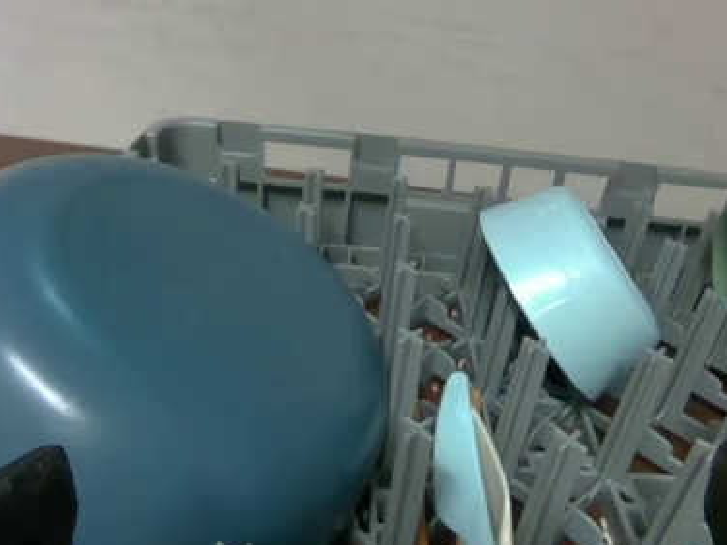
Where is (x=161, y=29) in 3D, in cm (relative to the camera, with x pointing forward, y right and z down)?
(56.4, -18.0, -21.7)

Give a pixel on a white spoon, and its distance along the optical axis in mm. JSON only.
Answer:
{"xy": [499, 499], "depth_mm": 245}

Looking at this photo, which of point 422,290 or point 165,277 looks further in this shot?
point 422,290

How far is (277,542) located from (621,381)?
0.19 metres

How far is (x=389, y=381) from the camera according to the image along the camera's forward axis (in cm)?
27.9

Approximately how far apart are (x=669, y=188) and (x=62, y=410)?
552 millimetres

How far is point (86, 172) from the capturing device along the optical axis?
245 millimetres

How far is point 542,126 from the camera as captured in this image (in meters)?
0.58

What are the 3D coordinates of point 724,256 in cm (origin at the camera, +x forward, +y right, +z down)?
(38.6, 22.9, -1.0)

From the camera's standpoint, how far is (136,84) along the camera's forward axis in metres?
0.59

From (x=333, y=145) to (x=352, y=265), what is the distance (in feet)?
0.28

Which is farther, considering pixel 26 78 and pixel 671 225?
pixel 26 78

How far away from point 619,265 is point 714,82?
36.8 cm

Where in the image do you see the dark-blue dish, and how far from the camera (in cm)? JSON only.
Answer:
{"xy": [124, 368], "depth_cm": 19.0}

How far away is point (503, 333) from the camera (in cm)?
32.6

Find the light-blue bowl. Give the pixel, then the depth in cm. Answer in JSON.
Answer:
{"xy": [567, 290], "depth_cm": 28.8}

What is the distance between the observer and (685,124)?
0.57 metres

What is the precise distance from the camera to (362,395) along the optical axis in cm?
24.9

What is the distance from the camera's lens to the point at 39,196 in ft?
0.73

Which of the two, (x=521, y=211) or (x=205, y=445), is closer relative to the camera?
(x=205, y=445)
